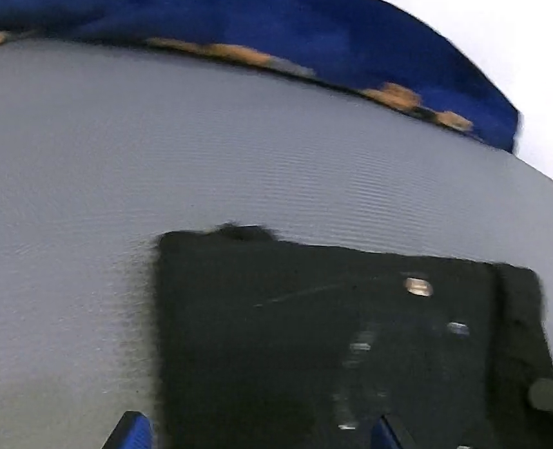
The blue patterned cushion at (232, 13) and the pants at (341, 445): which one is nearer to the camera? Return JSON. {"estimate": "pants"}
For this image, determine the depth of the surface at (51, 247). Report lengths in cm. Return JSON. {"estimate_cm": 19.7}
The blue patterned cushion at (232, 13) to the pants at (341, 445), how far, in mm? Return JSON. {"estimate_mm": 376}
